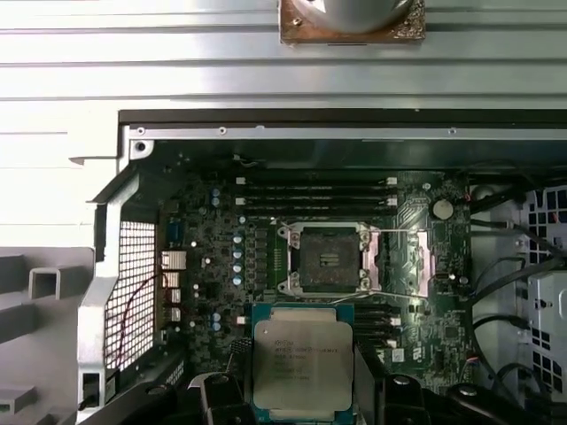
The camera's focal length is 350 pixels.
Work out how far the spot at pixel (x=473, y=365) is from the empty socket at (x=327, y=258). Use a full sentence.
The actual distance between the spot at pixel (x=473, y=365) and the empty socket at (x=327, y=258) is close to 18 cm.
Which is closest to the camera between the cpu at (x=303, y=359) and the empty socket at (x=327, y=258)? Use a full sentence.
Looking at the cpu at (x=303, y=359) and the empty socket at (x=327, y=258), the camera sits closer to the cpu.
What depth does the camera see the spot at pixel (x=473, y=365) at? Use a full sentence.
The spot at pixel (x=473, y=365) is at a depth of 35 cm.
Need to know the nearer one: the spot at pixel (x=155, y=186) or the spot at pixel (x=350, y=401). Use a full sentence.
Depth-wise, of the spot at pixel (x=155, y=186) and the spot at pixel (x=350, y=401), the nearer is the spot at pixel (x=350, y=401).
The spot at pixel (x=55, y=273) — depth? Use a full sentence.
The camera sees the spot at pixel (x=55, y=273) at a depth of 34 cm.
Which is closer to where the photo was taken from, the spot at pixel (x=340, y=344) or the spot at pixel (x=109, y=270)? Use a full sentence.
In this photo, of the spot at pixel (x=340, y=344) and the spot at pixel (x=109, y=270), the one closer to the camera is the spot at pixel (x=340, y=344).
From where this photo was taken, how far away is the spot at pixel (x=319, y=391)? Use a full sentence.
In camera coordinates, the spot at pixel (x=319, y=391) has a depth of 15 cm.
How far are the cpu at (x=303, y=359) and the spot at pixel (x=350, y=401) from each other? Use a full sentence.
Measured in 3D, the distance from the cpu at (x=303, y=359) to the spot at pixel (x=350, y=401) is 3 cm.
